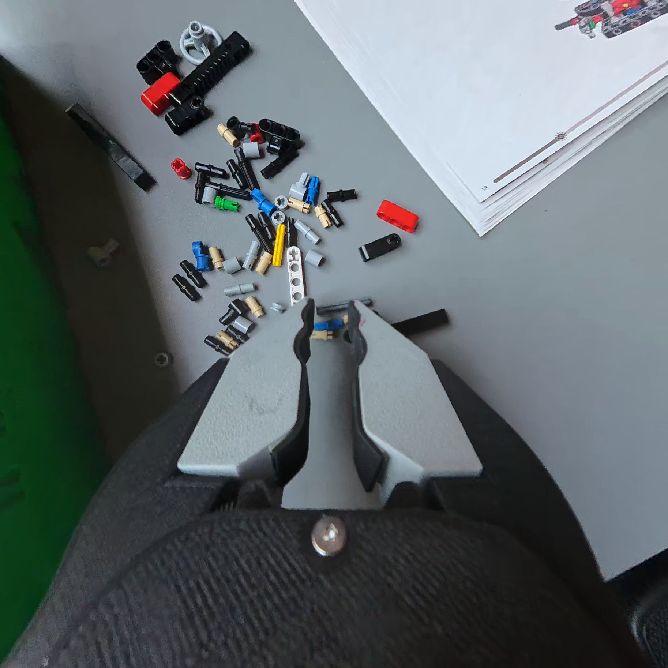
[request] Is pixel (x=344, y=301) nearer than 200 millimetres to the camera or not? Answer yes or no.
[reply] yes
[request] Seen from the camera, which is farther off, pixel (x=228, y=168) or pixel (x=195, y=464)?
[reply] I'd go with pixel (x=228, y=168).
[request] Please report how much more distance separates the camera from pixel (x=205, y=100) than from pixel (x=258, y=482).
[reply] 104 millimetres more distance.
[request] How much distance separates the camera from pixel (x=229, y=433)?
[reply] 72 millimetres, roughly.
